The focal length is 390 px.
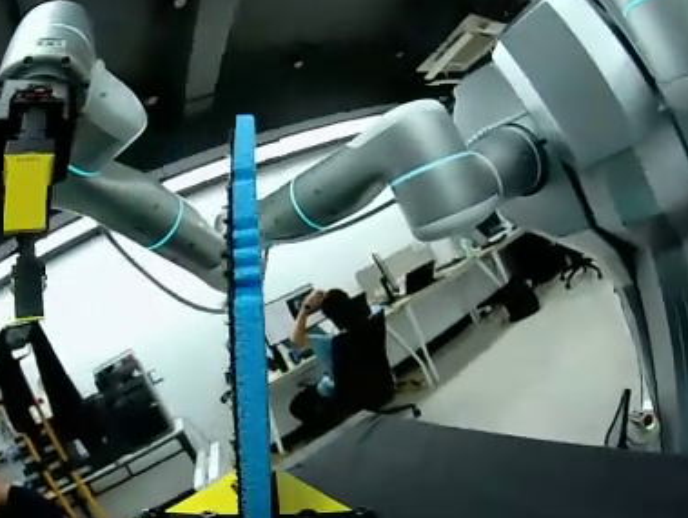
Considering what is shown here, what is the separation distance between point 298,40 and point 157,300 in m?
2.729

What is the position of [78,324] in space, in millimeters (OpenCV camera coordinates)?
(-2173, 480, 2589)

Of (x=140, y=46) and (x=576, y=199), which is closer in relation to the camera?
(x=576, y=199)

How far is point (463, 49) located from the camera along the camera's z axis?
326.8 cm

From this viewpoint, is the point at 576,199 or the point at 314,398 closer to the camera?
the point at 576,199

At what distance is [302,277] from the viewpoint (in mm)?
3520

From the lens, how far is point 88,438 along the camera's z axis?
69.08 inches

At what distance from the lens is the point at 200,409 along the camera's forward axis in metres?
2.820

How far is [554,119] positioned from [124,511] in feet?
11.715

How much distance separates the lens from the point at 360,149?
1.674ft

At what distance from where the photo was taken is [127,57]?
2.209 metres

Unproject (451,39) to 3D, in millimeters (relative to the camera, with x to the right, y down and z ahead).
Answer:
(1113, -2104, 3140)

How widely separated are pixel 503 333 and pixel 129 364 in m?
3.295

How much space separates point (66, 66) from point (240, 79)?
11.607 ft

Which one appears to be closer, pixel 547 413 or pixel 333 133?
pixel 547 413

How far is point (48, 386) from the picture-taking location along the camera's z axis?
5.613 feet

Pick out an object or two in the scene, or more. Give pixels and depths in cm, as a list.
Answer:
- insole (251, 351): 7.2 cm

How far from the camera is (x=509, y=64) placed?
0.492m
